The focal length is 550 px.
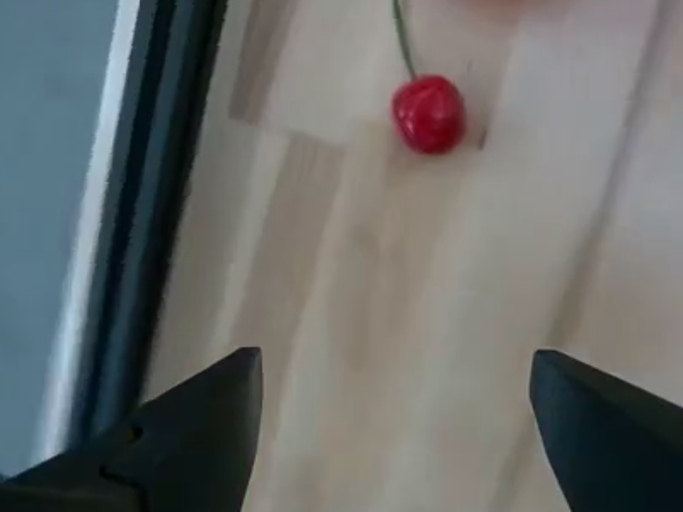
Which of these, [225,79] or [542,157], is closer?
[542,157]

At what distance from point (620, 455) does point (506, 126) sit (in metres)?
0.120

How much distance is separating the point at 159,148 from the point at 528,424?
15.6 centimetres

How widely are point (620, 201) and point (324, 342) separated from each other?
10.6cm

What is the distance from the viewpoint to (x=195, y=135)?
199 mm

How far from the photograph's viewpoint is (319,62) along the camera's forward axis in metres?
0.187

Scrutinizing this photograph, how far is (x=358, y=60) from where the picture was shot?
184 millimetres

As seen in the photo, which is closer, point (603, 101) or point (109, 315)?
point (603, 101)

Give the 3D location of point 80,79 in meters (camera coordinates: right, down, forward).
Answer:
(-0.115, -0.078, 0.246)

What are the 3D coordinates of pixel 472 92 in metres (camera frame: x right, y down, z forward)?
(0.041, -0.052, 0.176)

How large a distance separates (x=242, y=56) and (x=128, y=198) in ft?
0.208

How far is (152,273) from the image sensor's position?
202 millimetres

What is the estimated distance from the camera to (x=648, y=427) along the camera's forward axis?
0.231ft

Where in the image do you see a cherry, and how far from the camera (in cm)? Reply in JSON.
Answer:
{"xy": [428, 116], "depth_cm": 16.2}

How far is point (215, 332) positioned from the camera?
0.204 meters

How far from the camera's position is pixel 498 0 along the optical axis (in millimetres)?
172

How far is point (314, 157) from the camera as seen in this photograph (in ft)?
0.623

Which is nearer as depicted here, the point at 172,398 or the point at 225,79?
the point at 172,398
